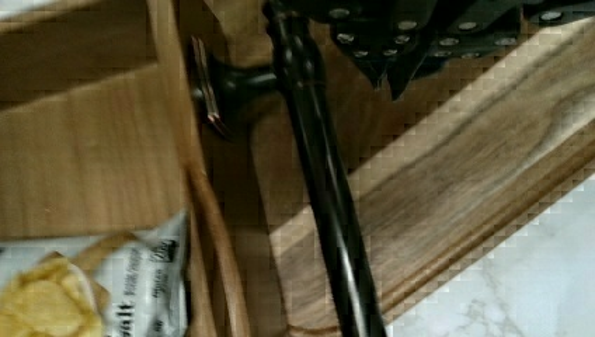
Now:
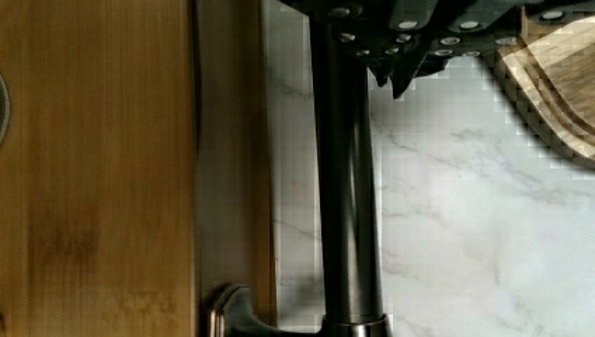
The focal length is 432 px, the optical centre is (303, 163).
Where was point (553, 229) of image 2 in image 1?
out of view
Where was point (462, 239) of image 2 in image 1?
out of view
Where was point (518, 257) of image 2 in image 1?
out of view
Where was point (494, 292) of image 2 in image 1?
out of view
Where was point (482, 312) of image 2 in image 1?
out of view
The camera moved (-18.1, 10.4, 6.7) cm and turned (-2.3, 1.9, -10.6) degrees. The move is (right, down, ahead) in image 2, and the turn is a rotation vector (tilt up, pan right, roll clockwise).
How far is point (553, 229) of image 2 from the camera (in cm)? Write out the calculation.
Same point in image 1: out of view, so can't triangulate
Estimated depth ≈ 22.9 cm
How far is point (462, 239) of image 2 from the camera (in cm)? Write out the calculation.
Same point in image 1: out of view, so can't triangulate
Estimated depth ≈ 23.3 cm
